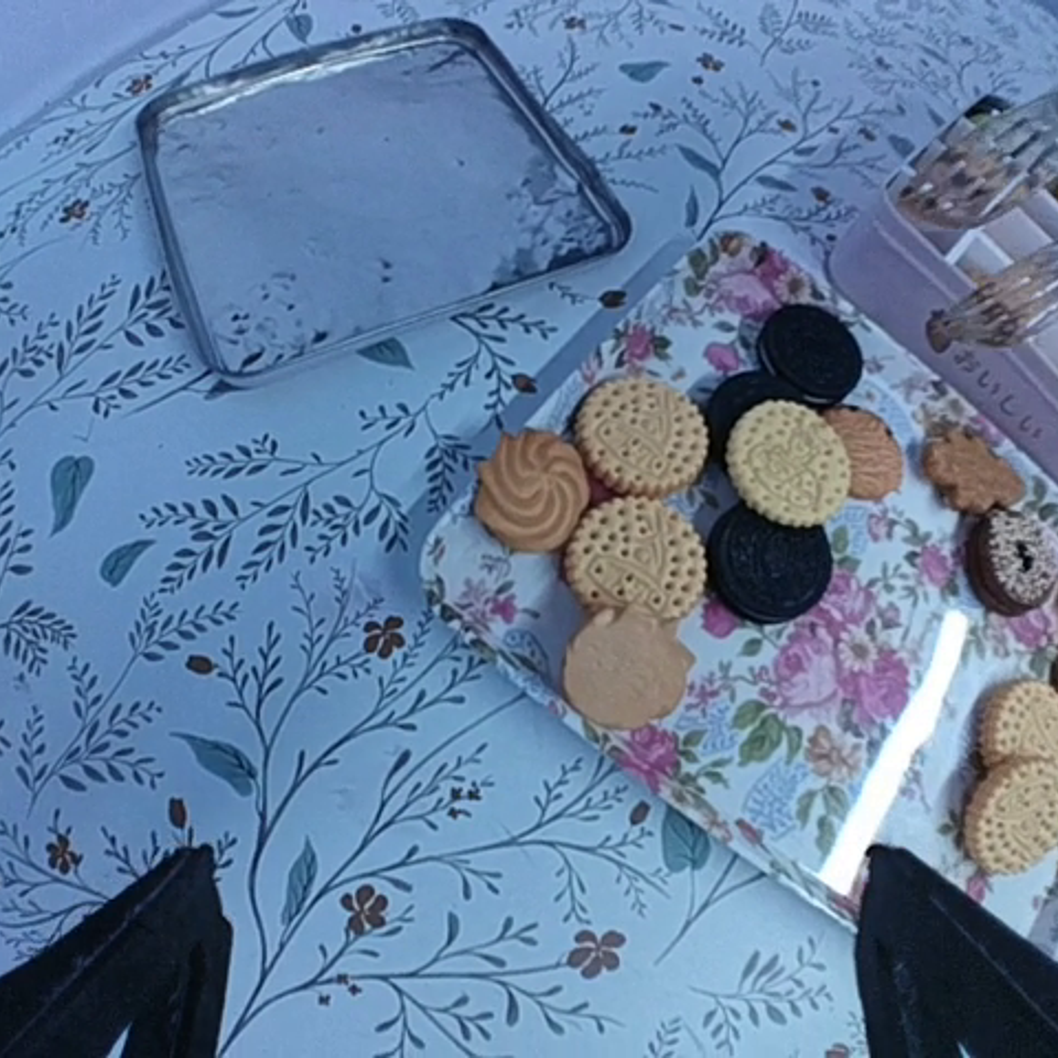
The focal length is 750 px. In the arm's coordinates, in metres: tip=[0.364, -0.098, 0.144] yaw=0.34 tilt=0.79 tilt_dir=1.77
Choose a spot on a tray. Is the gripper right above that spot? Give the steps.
Tray: at (327, 175)
Spot straight below the gripper: (482, 829)
Gap right in the picture ≈ -0.076 m
Gap up in the picture ≈ 0.265 m
Picture right, in the arm's axes = (cos(yaw), sin(yaw)) = (cos(0.34), sin(0.34)) = (0.943, 0.333)
Picture up, in the arm's axes = (-sin(yaw), cos(yaw)) = (-0.333, 0.943)
Move = gap right * picture right + gap up * picture up = -0.076 * (0.943, 0.333) + 0.265 * (-0.333, 0.943) = (-0.160, 0.225) m
Goal = tip + move = (0.364, -0.098) + (-0.160, 0.225) = (0.204, 0.127) m
Length of the move = sqrt((-0.160)^2 + 0.225^2) = 0.276 m
Lined up (within 0.02 m)? 0.276 >= 0.02, so no
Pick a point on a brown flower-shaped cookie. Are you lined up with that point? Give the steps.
Brown flower-shaped cookie: at (973, 479)
Spot straight below the gripper: (482, 829)
Gap right in the picture ≈ 0.201 m
Gap up in the picture ≈ 0.126 m
Picture right, in the arm's axes = (cos(yaw), sin(yaw)) = (cos(0.34), sin(0.34)) = (0.943, 0.333)
Picture up, in the arm's axes = (-sin(yaw), cos(yaw)) = (-0.333, 0.943)
Move = gap right * picture right + gap up * picture up = 0.201 * (0.943, 0.333) + 0.126 * (-0.333, 0.943) = (0.148, 0.186) m
Goal = tip + move = (0.364, -0.098) + (0.148, 0.186) = (0.512, 0.088) m
Length of the move = sqrt(0.148^2 + 0.186^2) = 0.238 m
Lined up (within 0.02 m)? 0.238 >= 0.02, so no
